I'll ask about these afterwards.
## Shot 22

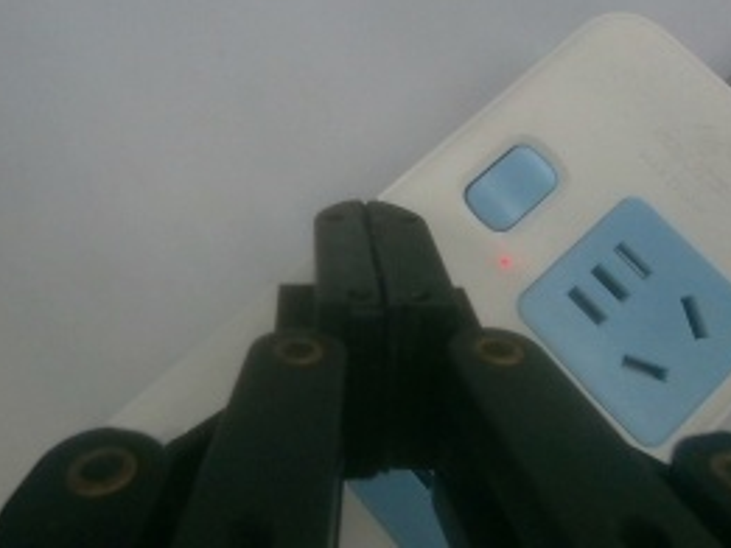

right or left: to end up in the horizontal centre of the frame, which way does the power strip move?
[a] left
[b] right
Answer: [a]
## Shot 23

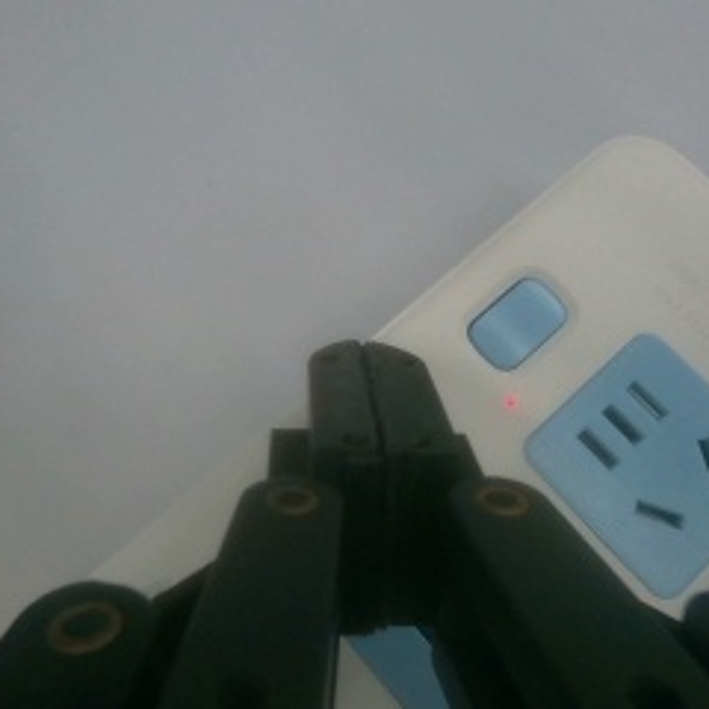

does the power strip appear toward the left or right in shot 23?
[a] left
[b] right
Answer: [b]
